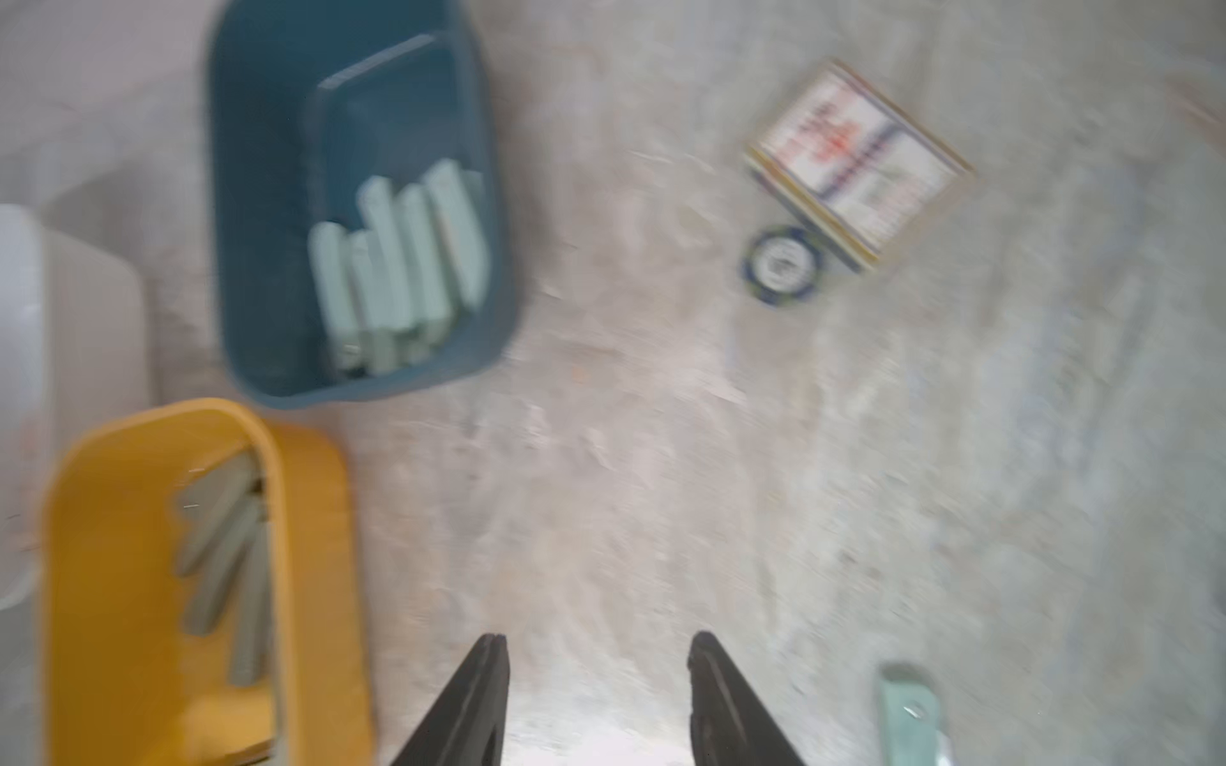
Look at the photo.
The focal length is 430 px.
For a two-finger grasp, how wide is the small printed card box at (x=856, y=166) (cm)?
Maybe 8.9 centimeters.
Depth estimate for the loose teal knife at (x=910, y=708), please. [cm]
Estimated at 20.2 centimeters.
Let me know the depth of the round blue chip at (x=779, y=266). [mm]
Its depth is about 234 millimeters.
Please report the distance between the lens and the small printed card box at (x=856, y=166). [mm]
I'd estimate 218 millimeters.
